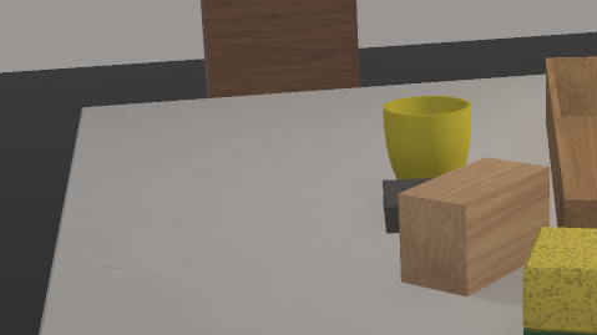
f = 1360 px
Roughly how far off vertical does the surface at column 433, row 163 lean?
12°

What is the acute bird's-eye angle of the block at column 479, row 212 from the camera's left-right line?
50°

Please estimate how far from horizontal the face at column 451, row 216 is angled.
90°

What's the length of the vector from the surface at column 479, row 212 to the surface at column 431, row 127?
6.6 inches

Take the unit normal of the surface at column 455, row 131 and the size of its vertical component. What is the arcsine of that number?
2°

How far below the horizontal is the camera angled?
15°

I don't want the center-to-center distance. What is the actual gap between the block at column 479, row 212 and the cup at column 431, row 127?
3.5 inches

